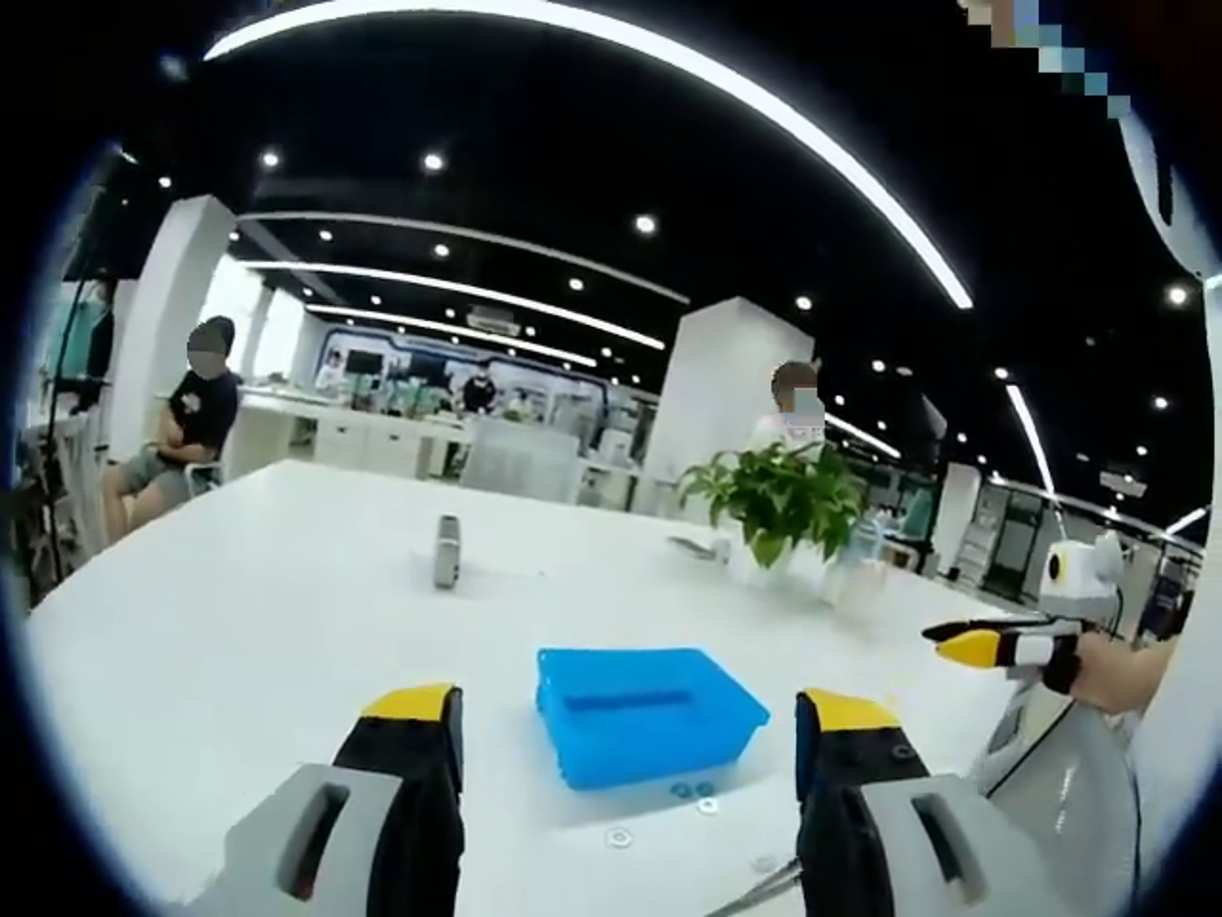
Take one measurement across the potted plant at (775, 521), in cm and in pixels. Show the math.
Physical size ≈ 24.2 cm
Edge pixels: (764, 449), (783, 566)
Apparent size = √((783 - 764)² + (566 - 449)²) = 119 px
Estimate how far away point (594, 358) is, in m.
5.208
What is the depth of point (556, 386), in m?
5.171
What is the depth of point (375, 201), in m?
2.316
